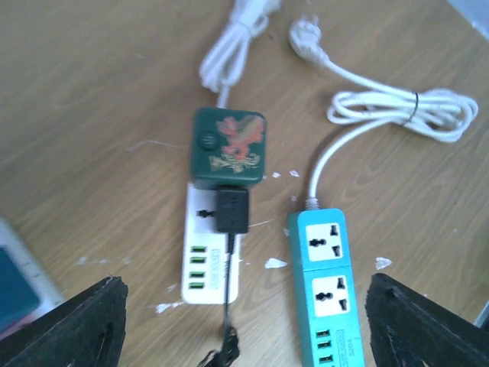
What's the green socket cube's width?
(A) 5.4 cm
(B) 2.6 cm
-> (A)
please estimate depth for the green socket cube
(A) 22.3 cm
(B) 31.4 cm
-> (A)
